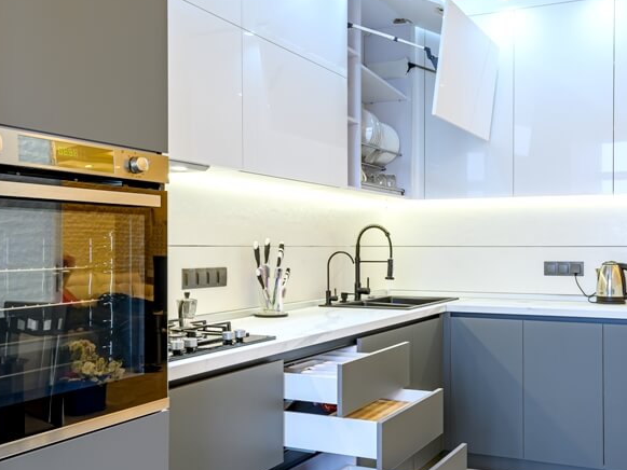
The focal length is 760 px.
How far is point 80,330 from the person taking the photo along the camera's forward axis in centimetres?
133

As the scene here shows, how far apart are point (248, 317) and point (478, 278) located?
177cm

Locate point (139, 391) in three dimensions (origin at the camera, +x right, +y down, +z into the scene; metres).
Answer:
(-0.34, 0.31, 1.47)

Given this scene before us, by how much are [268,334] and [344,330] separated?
0.37m

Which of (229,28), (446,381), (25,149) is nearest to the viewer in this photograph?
(25,149)

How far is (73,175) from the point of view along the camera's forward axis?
4.35 feet

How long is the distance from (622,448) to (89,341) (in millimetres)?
2920

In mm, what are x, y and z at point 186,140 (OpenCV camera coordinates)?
(-382, -283, 2264)

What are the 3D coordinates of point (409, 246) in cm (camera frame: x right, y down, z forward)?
(57, 7, 457)

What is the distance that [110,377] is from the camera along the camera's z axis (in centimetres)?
140

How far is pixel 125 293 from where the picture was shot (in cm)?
143

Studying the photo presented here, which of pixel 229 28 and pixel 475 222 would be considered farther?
pixel 475 222

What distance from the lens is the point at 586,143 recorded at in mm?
3973

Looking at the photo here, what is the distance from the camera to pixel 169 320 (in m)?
2.59

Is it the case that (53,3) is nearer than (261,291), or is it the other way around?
(53,3)

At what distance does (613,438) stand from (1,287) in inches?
123

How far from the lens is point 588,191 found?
3.96 metres

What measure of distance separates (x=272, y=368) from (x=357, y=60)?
1796 millimetres

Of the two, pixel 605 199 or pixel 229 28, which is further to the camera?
pixel 605 199

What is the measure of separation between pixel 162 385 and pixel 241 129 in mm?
1204

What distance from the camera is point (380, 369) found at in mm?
2497

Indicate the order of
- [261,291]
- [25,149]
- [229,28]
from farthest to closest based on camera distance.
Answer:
[261,291]
[229,28]
[25,149]

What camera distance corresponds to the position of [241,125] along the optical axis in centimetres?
254
